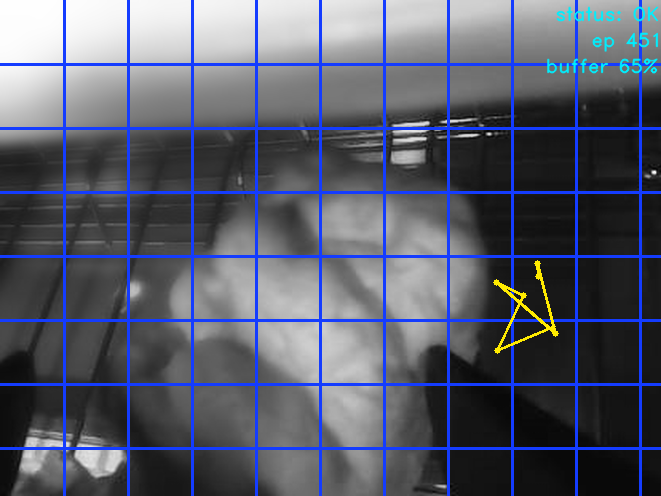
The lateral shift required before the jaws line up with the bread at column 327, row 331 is 1.4 cm to the right.
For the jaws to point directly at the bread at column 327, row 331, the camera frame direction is up.
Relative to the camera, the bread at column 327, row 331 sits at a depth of 11.0 cm.
